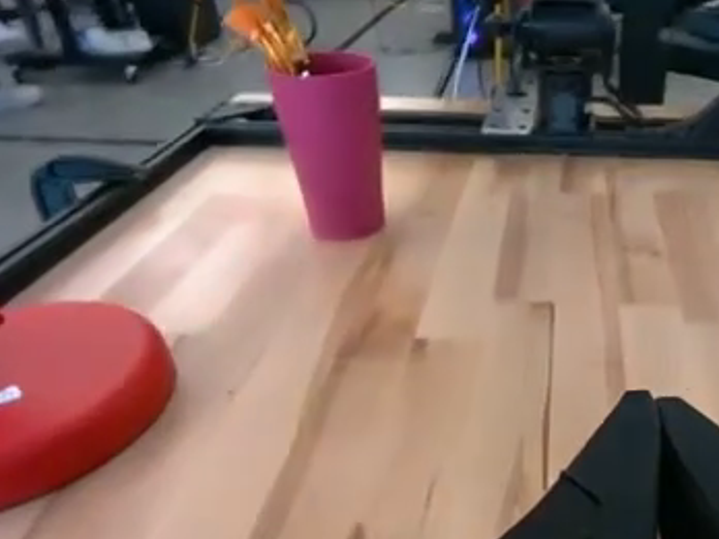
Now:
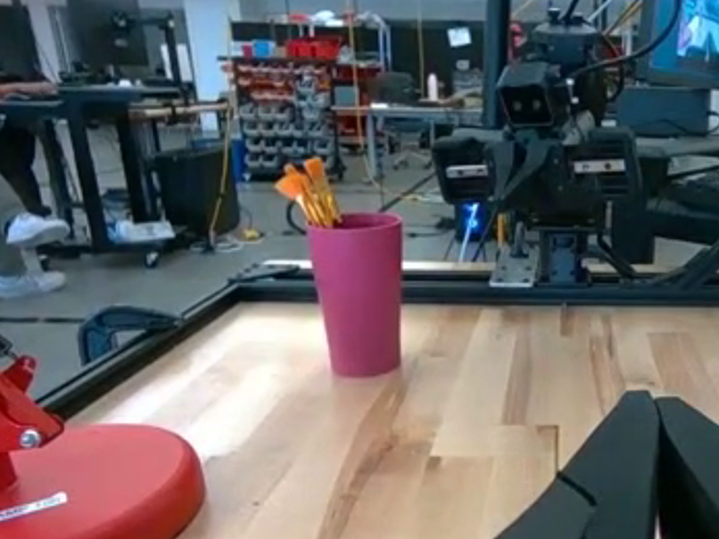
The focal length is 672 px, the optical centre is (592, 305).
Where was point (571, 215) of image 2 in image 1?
[573, 50]
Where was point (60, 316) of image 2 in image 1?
[45, 135]
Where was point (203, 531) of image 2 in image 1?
[173, 426]
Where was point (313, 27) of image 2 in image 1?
out of view
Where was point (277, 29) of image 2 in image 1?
out of view
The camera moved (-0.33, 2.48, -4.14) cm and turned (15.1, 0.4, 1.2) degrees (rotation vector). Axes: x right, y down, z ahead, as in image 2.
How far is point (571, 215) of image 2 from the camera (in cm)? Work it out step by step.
Same point in image 1: (573, 50)
Lens distortion: small
With the camera's turn undone = (573, 50) rotated by (-15.1, -0.4, -1.2) degrees = (566, 239)
Shift in y = 239 − 215 = 24 px
Pixels from centre = 239 − 305 = -66 px
Depth = (focal length × move down − pixels from centre × move ahead) ÷ shift = (672 × 2.48 − (-66) × (-4.14)) ÷ 24 = (1666.56 − 273.24) ÷ 24 = 1393.32 ÷ 24 = 58.1 cm
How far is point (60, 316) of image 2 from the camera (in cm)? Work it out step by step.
Same point in image 1: (45, 135)
Lens distortion: too large to triangulate
Depth ≈ 236.1 cm
